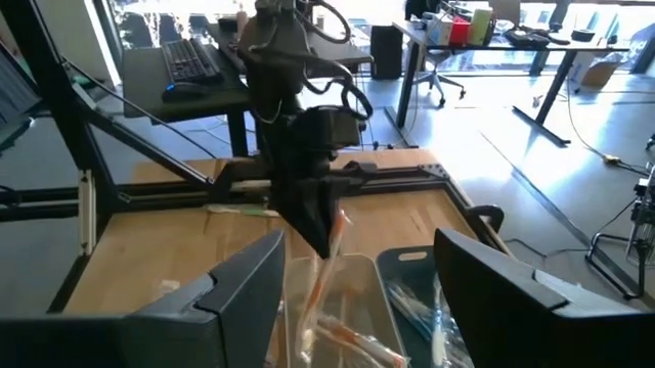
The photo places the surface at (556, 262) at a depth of 5.7ft.
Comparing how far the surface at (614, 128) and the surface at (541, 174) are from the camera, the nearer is the surface at (541, 174).
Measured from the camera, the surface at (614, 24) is 12.7ft away.
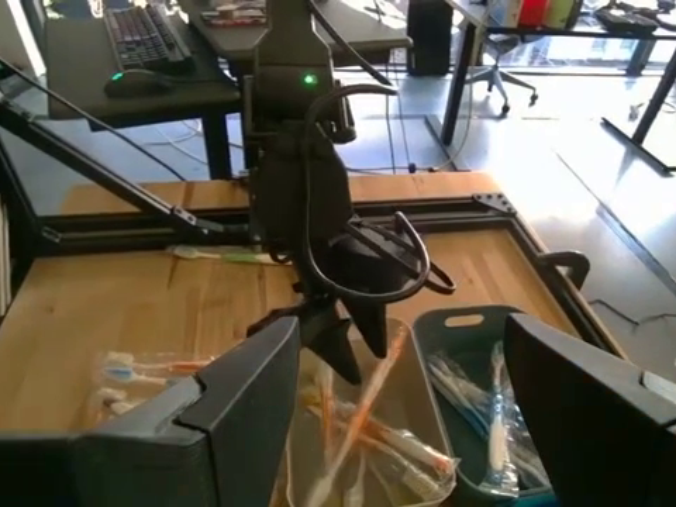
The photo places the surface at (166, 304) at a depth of 2.0ft.
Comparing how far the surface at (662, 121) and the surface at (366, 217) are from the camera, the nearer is the surface at (366, 217).
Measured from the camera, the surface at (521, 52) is 11.9ft away.
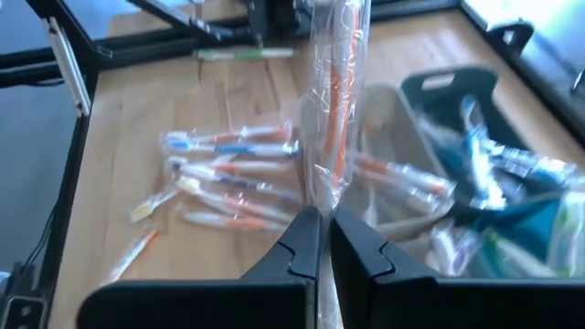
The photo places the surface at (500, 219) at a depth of 1.0ft.
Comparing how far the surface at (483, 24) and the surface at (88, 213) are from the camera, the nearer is the surface at (88, 213).
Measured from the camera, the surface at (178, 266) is 1.2ft away.
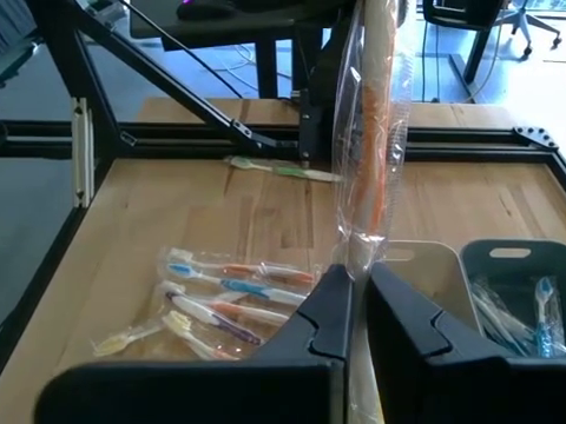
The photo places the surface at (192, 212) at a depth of 1.8ft.
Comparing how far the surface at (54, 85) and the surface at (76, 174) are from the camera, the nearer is the surface at (76, 174).
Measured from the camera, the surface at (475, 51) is 7.6ft away.
